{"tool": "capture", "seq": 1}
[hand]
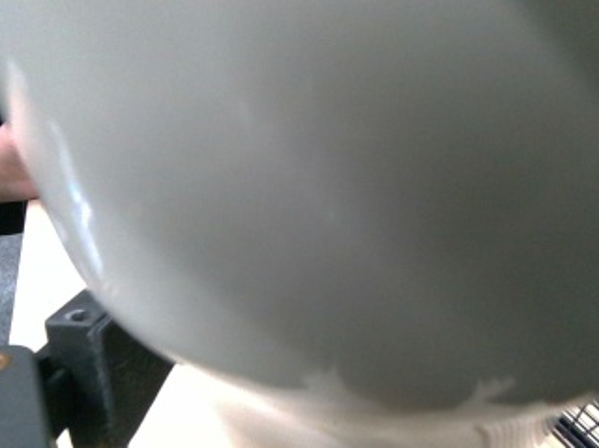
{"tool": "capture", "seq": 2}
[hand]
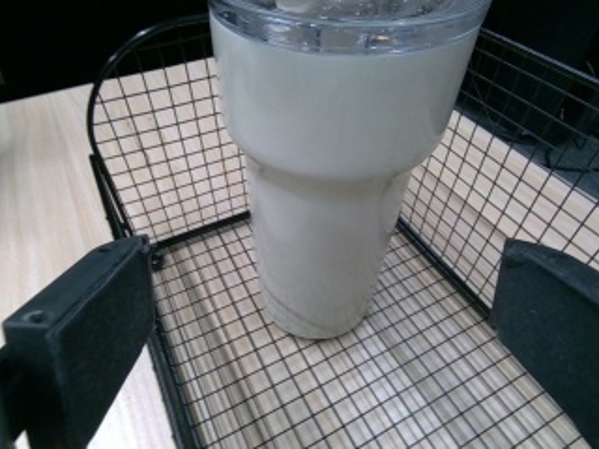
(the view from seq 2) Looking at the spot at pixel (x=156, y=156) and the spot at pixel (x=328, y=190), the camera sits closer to the spot at pixel (x=328, y=190).
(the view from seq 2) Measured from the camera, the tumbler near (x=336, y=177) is 14.9 centimeters away.
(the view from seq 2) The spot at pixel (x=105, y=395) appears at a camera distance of 7.3 centimeters.
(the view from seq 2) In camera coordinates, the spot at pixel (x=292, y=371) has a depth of 25.2 centimeters.
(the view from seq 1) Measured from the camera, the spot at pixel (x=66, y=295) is 25.9 centimeters away.
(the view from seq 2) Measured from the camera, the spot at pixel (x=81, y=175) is 37.7 centimeters away.
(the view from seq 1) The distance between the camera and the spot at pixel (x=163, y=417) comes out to 18.8 centimeters.
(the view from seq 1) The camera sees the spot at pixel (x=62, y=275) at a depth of 27.5 centimeters.
